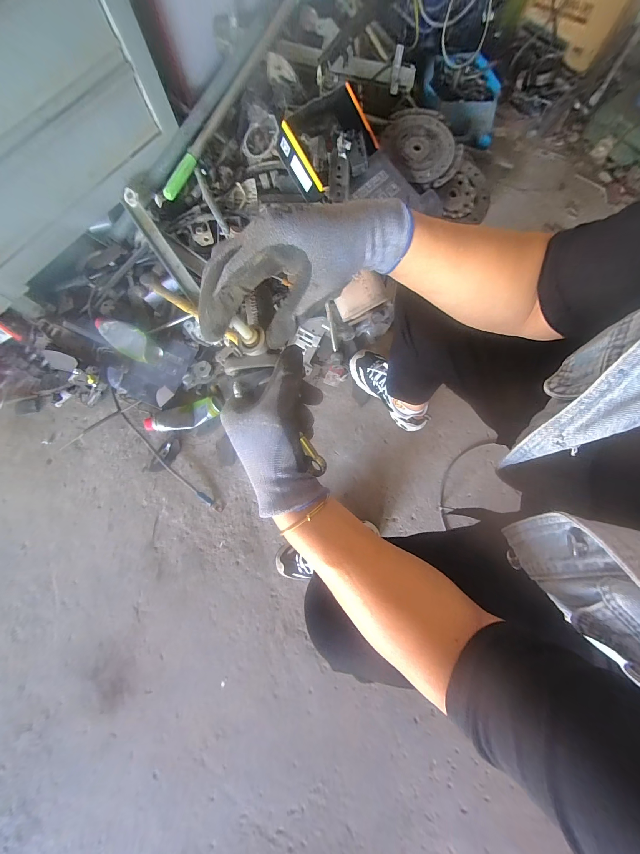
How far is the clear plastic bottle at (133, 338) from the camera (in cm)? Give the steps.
Opposite edges: (94, 322), (162, 356)
Real size ≈ 20.1 cm
Size in pixels = √((162 - 94)² + (356 - 322)²) = 76 px
Focal length ≈ 290 px
Depth = focal length × real size / size in pixels = 290 × 20.1 / 76 = 76.7 cm
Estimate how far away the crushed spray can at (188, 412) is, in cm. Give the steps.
Opposite edges: (145, 429), (223, 405)
Real size ≈ 22.3 cm
Size in pixels = √((223 - 145)² + (429 - 405)²) = 82 px
Depth = focal length × real size / size in pixels = 290 × 22.3 / 82 = 78.9 cm
